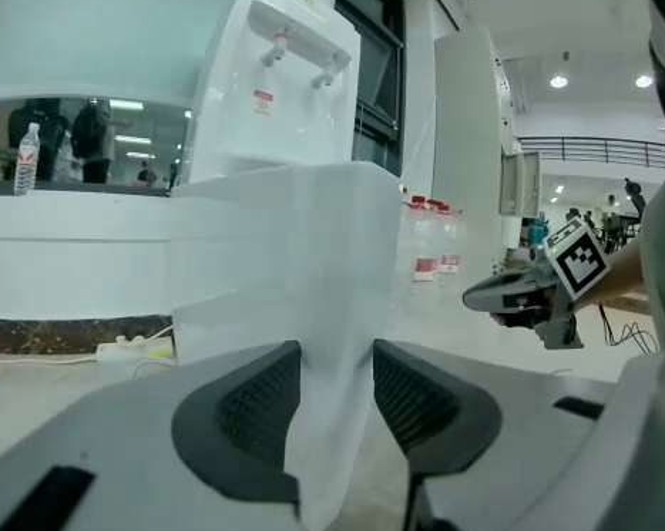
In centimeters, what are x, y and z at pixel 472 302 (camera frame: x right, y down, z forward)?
(20.0, 5.8, 28.1)

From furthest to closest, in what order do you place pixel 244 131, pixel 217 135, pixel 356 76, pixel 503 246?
pixel 503 246 > pixel 356 76 > pixel 244 131 > pixel 217 135

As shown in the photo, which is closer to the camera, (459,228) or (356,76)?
(356,76)

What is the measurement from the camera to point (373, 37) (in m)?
1.076

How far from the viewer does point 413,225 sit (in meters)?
0.829

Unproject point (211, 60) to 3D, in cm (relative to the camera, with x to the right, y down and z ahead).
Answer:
(-18.3, -29.6, 20.6)

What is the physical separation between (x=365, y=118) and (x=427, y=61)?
751mm

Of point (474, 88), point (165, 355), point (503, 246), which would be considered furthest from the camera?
point (503, 246)

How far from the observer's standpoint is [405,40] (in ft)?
3.760

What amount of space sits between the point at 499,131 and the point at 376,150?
87.7 centimetres

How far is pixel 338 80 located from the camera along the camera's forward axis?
1.203 ft

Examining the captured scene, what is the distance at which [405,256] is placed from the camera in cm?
73.5

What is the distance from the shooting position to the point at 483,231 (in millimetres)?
1062

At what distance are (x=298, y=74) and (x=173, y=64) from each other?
2.485 feet

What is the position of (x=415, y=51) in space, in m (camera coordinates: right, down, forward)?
(0.657, -1.638, 1.122)

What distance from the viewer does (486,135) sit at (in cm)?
95.0

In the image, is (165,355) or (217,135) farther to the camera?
(165,355)

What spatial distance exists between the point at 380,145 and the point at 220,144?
59.92 inches

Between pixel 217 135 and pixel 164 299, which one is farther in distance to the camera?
pixel 164 299

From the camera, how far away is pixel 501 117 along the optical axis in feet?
2.950

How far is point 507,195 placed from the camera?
109.6 centimetres

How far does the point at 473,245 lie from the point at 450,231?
0.807 feet

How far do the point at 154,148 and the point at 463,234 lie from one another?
153.2cm
